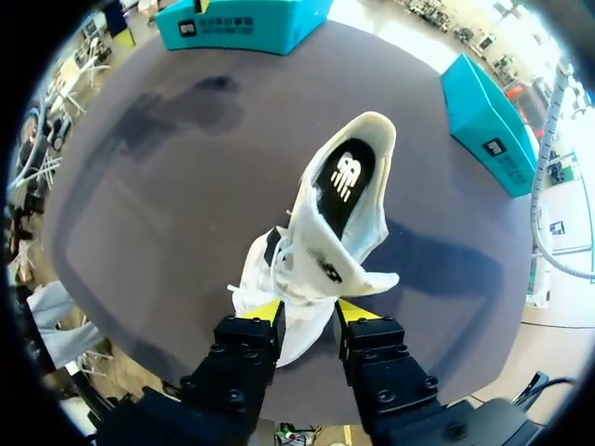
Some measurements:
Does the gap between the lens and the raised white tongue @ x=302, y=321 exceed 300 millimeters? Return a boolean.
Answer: False
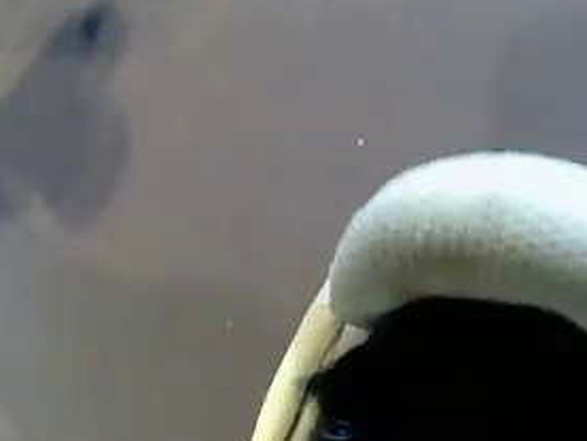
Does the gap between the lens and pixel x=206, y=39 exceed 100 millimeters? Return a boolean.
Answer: True
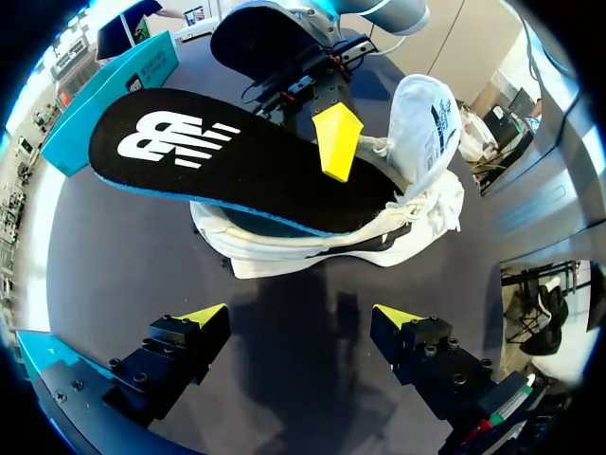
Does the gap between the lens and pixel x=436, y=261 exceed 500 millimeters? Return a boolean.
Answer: False
